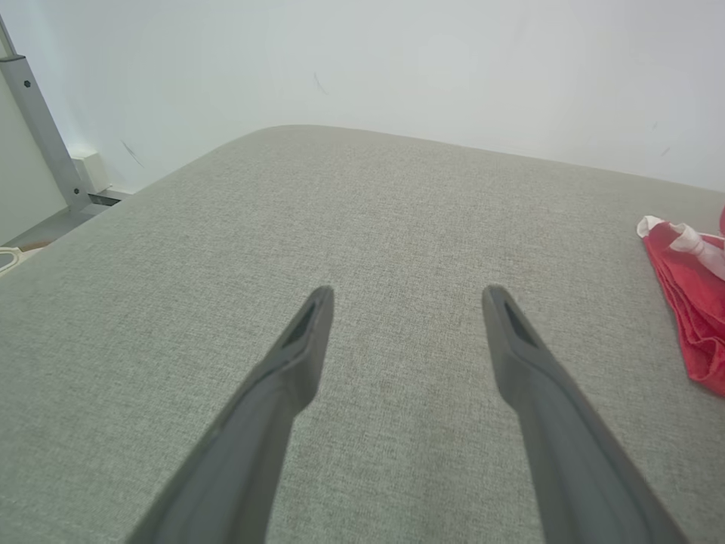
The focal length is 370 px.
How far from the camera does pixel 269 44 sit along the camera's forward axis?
658mm

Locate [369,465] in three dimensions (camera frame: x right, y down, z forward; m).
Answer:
(0.003, 0.090, 0.167)

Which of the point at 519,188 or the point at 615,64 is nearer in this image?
the point at 519,188

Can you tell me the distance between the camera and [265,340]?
0.218 m

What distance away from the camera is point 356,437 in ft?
0.578

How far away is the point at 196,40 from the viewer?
694 millimetres

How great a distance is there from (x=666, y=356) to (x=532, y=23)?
0.533 meters

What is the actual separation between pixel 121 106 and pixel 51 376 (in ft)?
2.642

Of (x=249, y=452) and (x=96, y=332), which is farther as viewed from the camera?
(x=96, y=332)

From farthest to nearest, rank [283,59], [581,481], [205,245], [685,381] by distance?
[283,59] → [205,245] → [685,381] → [581,481]

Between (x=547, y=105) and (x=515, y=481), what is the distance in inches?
23.39

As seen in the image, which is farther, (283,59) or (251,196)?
(283,59)

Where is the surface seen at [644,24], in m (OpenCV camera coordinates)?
(0.395, -0.351, 0.472)

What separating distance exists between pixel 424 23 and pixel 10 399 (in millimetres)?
645

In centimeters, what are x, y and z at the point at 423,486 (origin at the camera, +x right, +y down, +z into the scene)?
(2.7, 9.7, 15.9)

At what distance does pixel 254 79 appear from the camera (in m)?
0.700

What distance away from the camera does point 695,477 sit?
149 millimetres

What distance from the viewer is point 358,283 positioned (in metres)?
0.246

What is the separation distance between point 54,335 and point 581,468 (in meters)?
0.281

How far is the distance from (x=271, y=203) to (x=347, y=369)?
18.4 centimetres

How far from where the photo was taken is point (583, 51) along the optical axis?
514 millimetres

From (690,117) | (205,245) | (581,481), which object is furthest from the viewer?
(690,117)

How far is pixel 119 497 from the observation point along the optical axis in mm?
163
